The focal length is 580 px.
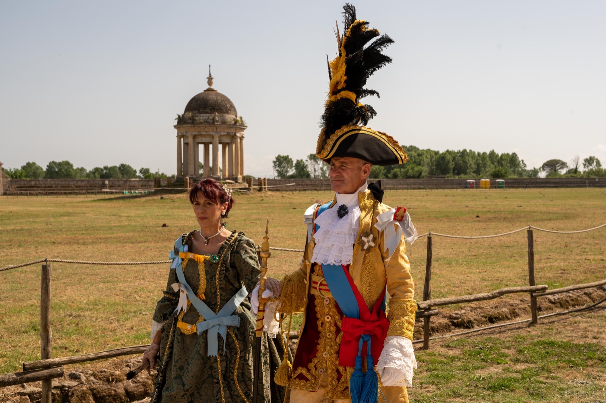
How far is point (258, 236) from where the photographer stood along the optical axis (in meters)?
16.5

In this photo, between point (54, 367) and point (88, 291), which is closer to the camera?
point (54, 367)

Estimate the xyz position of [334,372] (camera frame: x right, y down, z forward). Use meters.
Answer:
(0.16, 0.89, 2.99)

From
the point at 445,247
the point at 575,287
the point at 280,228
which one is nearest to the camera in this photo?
the point at 575,287

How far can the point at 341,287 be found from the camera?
9.84 feet

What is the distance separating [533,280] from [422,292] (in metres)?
1.64

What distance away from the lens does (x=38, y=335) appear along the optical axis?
22.6ft

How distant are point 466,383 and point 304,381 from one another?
2917 millimetres

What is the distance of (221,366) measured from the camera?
3.57 m

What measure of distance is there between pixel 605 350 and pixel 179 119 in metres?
42.7

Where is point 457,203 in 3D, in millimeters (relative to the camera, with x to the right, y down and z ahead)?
(8824, 97, 32969)

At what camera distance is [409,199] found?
37688mm

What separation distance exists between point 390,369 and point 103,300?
22.7 ft

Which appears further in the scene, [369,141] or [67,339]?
[67,339]

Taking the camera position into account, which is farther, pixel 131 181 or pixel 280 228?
pixel 131 181

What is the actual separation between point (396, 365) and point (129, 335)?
16.3ft

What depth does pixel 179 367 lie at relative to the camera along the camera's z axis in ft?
11.7

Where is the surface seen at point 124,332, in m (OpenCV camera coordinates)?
(-2.16, 1.59, 6.97)

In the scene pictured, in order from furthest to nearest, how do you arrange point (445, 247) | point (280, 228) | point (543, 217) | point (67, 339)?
point (543, 217)
point (280, 228)
point (445, 247)
point (67, 339)

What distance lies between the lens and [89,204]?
33375 millimetres

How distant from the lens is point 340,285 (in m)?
3.00

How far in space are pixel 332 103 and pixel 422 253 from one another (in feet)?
34.0

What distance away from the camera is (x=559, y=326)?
752 cm
